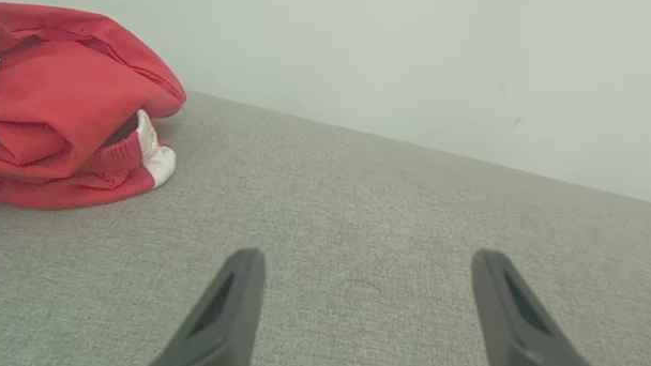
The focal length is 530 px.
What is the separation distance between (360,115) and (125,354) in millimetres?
500

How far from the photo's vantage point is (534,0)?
0.606 metres

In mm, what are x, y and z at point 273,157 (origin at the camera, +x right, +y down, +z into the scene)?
(-38, -18, 389)

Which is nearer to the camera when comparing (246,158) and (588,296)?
(588,296)

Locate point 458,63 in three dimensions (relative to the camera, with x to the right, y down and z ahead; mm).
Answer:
(161, -143, 640)

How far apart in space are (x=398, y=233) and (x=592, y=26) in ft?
1.453

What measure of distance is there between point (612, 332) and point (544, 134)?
42.6 cm

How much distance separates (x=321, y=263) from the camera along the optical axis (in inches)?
11.30

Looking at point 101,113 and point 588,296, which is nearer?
point 101,113

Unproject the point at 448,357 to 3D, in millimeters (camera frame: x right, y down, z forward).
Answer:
(60, 86, 245)

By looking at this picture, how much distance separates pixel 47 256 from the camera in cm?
25.7

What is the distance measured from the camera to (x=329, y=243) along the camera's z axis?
30.4 cm

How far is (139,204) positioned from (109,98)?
60mm

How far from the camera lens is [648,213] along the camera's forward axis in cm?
46.8

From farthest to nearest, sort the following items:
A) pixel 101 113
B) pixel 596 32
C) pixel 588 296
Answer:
1. pixel 596 32
2. pixel 588 296
3. pixel 101 113

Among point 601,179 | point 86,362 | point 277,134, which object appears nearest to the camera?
point 86,362

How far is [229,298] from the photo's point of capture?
0.312ft

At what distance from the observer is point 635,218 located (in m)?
0.444

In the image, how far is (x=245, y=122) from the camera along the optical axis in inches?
17.55

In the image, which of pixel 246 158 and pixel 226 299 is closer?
pixel 226 299

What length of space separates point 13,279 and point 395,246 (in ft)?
0.663

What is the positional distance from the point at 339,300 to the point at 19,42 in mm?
253

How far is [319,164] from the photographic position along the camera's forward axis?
395mm
